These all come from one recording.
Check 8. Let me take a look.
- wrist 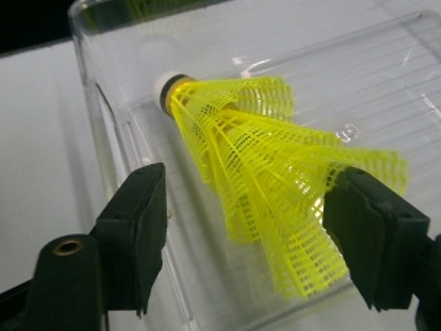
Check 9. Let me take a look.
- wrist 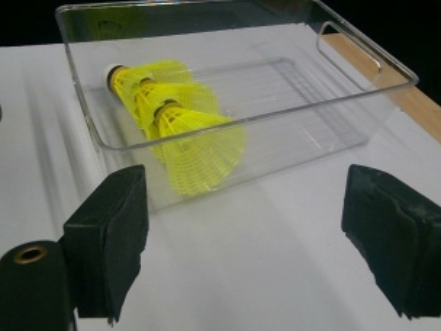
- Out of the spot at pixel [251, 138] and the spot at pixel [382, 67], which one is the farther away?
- the spot at pixel [382, 67]
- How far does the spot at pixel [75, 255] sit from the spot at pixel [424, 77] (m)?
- ~1.564 meters
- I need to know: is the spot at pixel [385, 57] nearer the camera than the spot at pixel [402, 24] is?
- yes
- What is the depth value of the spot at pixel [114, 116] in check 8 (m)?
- ~0.209 meters
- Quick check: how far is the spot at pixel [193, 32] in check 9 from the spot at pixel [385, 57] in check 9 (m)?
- ~0.181 meters
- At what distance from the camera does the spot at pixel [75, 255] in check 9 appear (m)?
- ~0.063 meters
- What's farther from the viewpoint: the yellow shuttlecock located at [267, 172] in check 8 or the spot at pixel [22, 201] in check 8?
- the spot at pixel [22, 201] in check 8
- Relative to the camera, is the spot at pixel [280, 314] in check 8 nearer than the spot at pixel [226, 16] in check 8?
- yes
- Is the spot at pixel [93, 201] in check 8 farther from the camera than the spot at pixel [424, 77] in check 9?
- no
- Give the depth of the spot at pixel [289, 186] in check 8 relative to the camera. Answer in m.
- ~0.094 meters
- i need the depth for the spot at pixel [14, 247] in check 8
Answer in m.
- ~0.169 meters
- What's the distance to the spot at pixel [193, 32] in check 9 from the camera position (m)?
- ~0.313 meters
